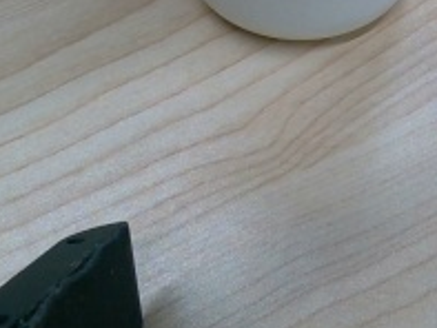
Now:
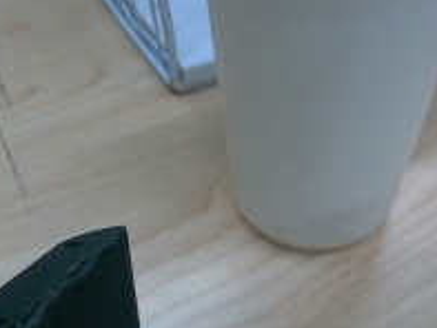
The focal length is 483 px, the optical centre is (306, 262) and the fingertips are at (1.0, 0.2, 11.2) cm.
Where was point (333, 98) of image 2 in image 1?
out of view
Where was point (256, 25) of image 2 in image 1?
out of view
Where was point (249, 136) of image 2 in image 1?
out of view
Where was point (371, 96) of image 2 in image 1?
out of view
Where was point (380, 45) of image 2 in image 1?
out of view
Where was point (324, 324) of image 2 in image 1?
[320, 136]
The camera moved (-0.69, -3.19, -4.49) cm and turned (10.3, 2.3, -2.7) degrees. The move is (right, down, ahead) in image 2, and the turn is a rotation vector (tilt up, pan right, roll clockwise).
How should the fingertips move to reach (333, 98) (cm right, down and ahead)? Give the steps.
Match in image 1: out of view, so can't triangulate
Depth by eye ≈ 13.2 cm
Right of the camera = (x − centre x) × depth ÷ focal length = (333 − 306) × 13.2 ÷ 483 = 0.7 cm
Down from the camera = (y − centre y) × depth ÷ focal length = (98 − 262) × 13.2 ÷ 483 = -4.5 cm
From the fingertips = (right, down, depth) − fingertips = (0.7, -4.5, 13.2) − (1.0, 0.2, 11.2) = (-0.3, -4.7, 2.0) cm
If I closed now, would that point be between the fingertips? no
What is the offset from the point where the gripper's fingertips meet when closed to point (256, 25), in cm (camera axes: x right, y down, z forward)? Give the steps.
Match in image 1: out of view, so can't triangulate
Depth by eye ≈ 12.2 cm
Right of the camera = (x − centre x) × depth ÷ focal length = (256 − 306) × 12.2 ÷ 483 = -1.3 cm
Down from the camera = (y − centre y) × depth ÷ focal length = (25 − 262) × 12.2 ÷ 483 = -6.0 cm
From the fingertips = (right, down, depth) − fingertips = (-1.3, -6.0, 12.2) − (1.0, 0.2, 11.2) = (-2.3, -6.2, 1.0) cm
If I closed now, would that point be between the fingertips? no
